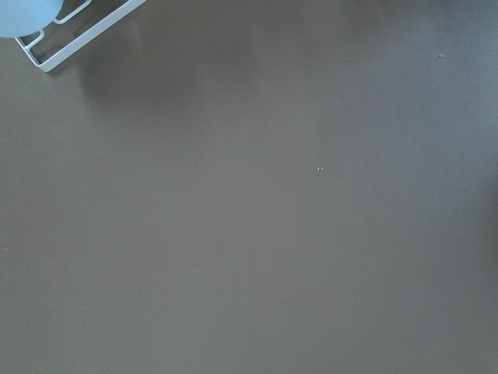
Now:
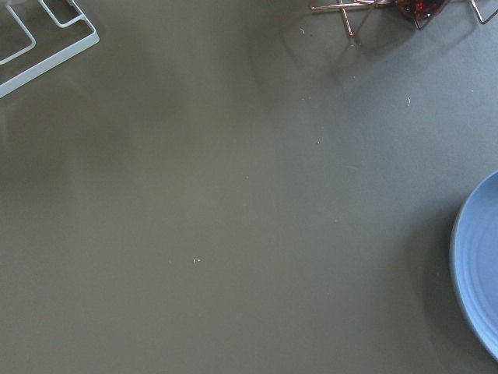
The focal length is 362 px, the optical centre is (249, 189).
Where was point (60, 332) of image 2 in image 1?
[201, 226]
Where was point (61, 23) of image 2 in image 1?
out of view
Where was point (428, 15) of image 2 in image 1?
out of view
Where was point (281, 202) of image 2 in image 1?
[401, 115]
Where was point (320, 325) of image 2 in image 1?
[435, 232]
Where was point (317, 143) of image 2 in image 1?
[439, 56]
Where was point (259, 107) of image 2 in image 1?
[381, 18]
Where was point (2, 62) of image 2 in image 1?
out of view
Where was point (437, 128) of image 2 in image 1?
out of view
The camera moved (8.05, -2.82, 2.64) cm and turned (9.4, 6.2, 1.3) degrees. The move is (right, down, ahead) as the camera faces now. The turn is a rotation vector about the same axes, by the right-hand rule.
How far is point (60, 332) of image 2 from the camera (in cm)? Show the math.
Same point in image 1: (201, 226)
Lens distortion: small
Without the rotation = (201, 226) rotated by (-9.4, -6.2, -1.3) degrees = (160, 291)
Parallax in x = 160 - 60 = 100 px
Pixels from centre = 160 - 249 = -89 px
Depth = (focal length · move right - pixels from centre · move ahead) / parallax = (362 · 8.05 - (-89) · 2.64) / 100 = (2914.1 - (-234.96)) / 100 = 3149.06 / 100 = 31.5 cm
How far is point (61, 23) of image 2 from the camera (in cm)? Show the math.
Same point in image 1: out of view, so can't triangulate
Depth ≈ 38.4 cm
